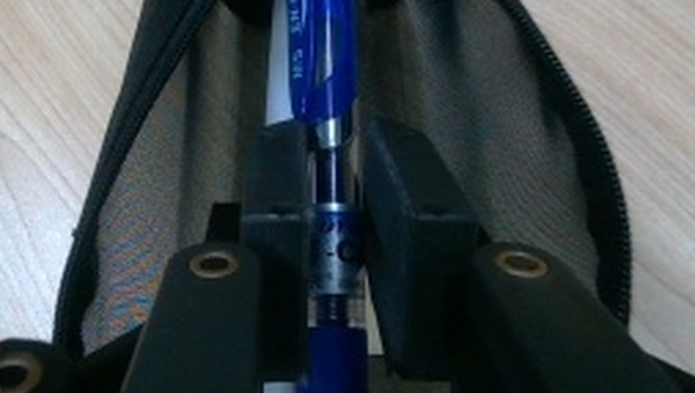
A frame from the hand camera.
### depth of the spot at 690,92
18.7 cm.

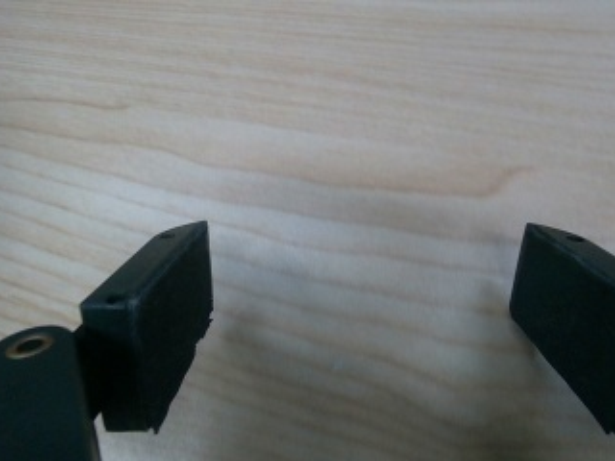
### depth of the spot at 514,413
9.2 cm.

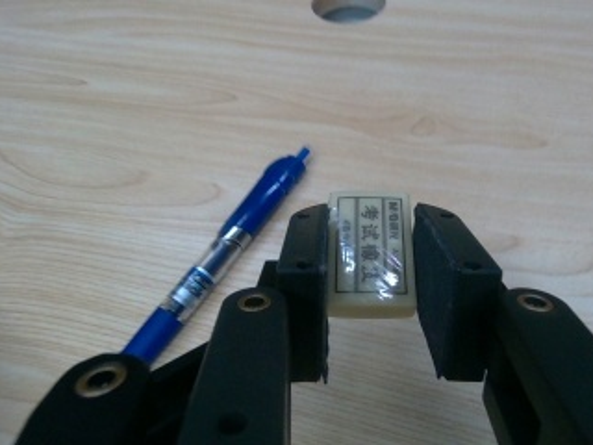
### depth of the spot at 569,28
22.5 cm.

